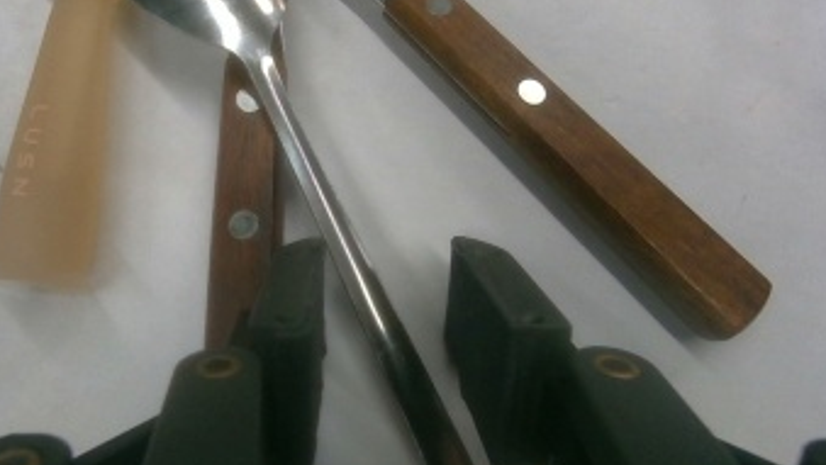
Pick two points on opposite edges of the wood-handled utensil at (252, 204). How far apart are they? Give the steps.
Actual span ~ 1.3 cm
Endpoints: (216, 202), (281, 207)
Span in pixels = sqrt((281 - 216)**2 + (207 - 202)**2) = 65 px
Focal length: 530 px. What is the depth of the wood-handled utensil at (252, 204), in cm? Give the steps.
Distance from the camera = focal length * actual span / span in pixels = 530 * 1.3 / 65 = 10.6 cm
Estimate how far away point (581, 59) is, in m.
0.121
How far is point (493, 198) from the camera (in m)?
0.116
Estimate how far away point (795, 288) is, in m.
0.110
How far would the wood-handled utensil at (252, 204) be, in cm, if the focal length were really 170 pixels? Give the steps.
Distance from the camera = focal length * actual span / span in pixels = 170 * 1.3 / 65 = 3.4 cm
